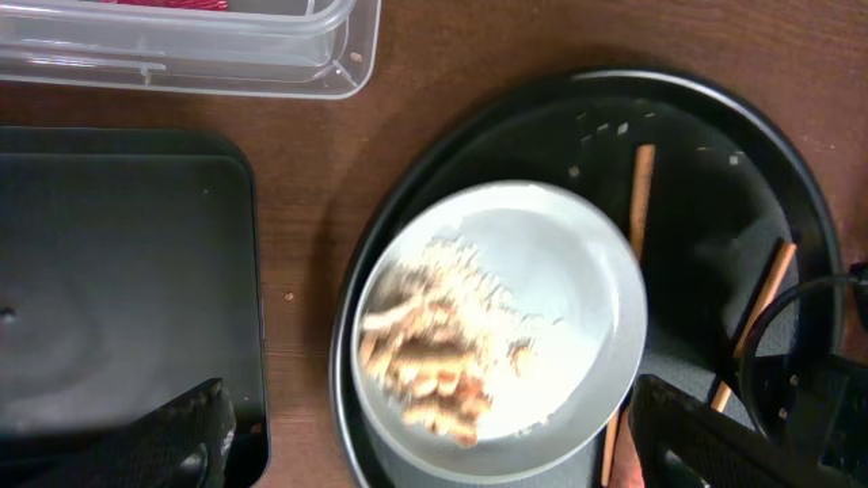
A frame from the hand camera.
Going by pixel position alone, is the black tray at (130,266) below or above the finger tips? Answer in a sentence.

The black tray at (130,266) appears above the finger tips in the image.

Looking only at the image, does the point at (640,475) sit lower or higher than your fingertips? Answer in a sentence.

The point at (640,475) is lower in the image.

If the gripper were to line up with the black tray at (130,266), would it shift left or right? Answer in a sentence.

The side of the gripper that the black tray at (130,266) is on is the left.

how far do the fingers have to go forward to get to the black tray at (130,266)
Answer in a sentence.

The approach depth from the fingertips to the black tray at (130,266) is about 13.7 centimetres.

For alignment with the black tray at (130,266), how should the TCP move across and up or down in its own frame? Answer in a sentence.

The gripper should go 16.5 centimetres to the left and 4.3 centimetres down.

